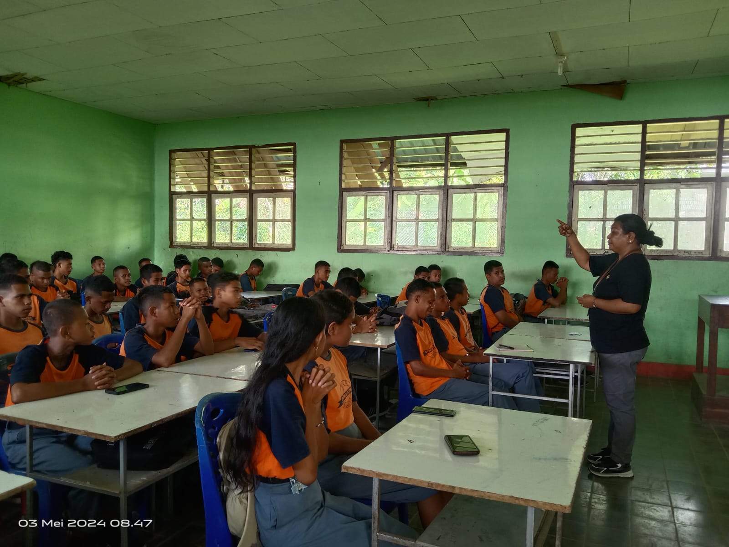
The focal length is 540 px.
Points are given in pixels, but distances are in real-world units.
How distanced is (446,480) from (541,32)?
4468 millimetres

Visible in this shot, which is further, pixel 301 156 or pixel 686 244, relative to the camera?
pixel 301 156

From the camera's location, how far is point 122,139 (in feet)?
27.1

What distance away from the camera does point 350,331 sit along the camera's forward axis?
2.32 metres

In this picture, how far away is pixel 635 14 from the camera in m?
4.37

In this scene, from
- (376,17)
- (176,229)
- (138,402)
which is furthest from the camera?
(176,229)

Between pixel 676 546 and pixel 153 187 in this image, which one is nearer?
pixel 676 546

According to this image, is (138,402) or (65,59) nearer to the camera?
(138,402)

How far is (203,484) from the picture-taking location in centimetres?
163

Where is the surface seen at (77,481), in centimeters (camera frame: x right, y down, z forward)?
(-108, 78, 204)

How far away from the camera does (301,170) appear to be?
7840mm

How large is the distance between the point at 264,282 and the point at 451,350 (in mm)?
4810

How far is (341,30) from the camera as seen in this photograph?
4840 mm

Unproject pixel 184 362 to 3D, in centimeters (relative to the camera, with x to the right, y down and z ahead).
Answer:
(-102, 50, 306)

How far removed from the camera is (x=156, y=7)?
173 inches

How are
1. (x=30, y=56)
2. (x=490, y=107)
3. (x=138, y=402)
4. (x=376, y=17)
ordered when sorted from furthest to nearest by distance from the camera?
(x=490, y=107), (x=30, y=56), (x=376, y=17), (x=138, y=402)

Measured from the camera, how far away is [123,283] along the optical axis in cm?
635

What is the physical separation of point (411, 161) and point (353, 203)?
1010mm

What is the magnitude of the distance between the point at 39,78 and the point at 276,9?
12.3 feet

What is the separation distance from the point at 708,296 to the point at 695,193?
4.61ft

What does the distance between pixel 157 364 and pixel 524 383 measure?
231 centimetres

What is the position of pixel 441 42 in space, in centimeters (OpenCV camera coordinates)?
(72, -217, 510)

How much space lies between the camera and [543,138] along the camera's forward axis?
21.5 feet
